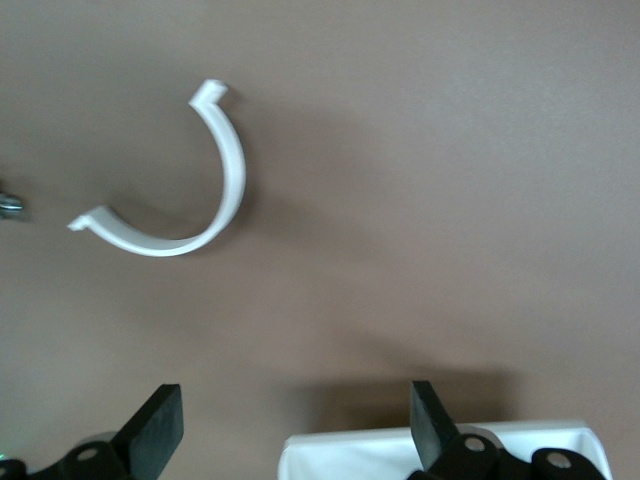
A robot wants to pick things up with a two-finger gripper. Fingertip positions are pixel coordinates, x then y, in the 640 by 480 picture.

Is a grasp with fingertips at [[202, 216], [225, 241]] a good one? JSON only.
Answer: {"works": true}

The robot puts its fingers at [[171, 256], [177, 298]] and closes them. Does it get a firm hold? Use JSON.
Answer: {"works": false, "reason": "misses"}

